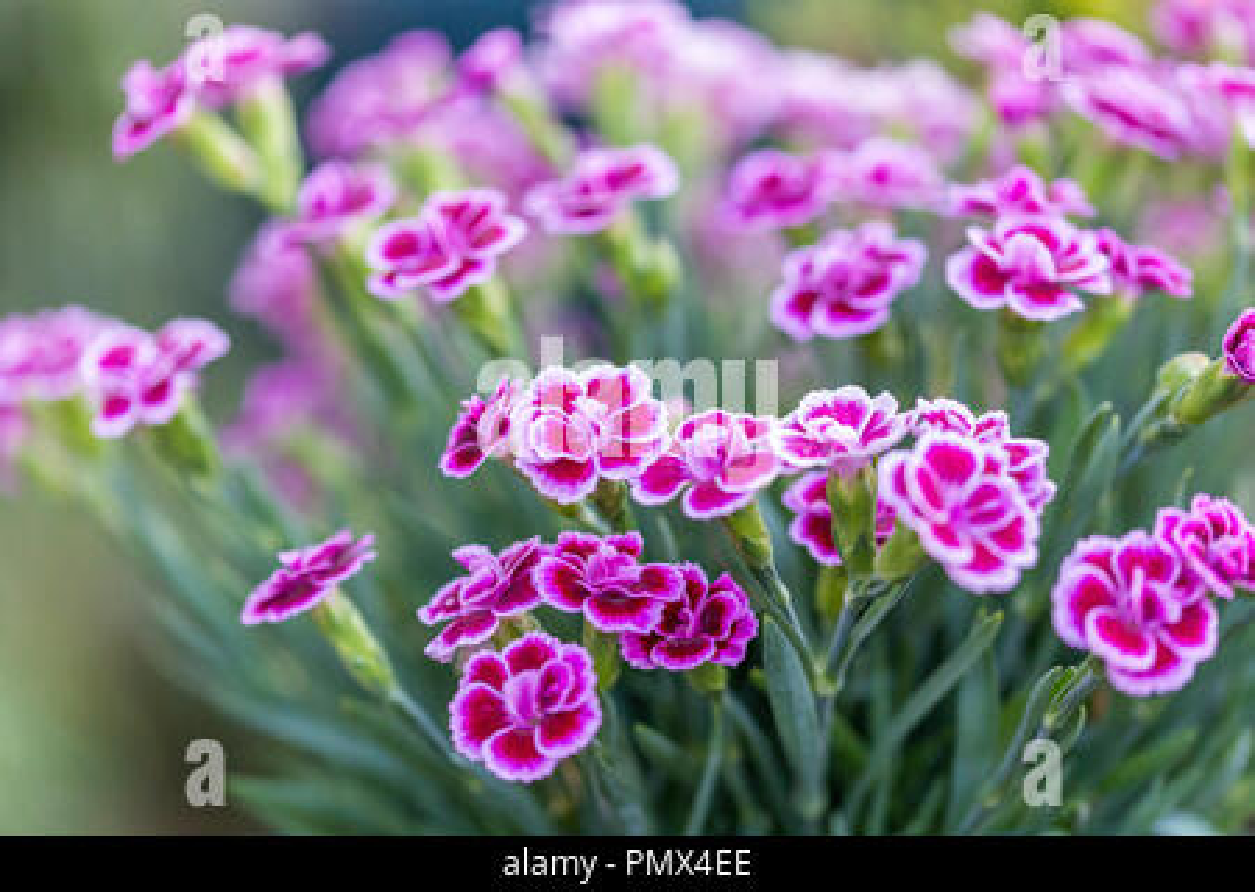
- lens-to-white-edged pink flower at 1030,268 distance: 36 cm.
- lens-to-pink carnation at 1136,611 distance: 32 cm.
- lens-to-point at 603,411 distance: 32 cm.
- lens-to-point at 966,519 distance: 31 cm.
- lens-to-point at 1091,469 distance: 38 cm.
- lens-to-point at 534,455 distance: 32 cm.
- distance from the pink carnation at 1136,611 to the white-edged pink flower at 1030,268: 8 cm.
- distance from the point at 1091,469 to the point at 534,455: 13 cm.
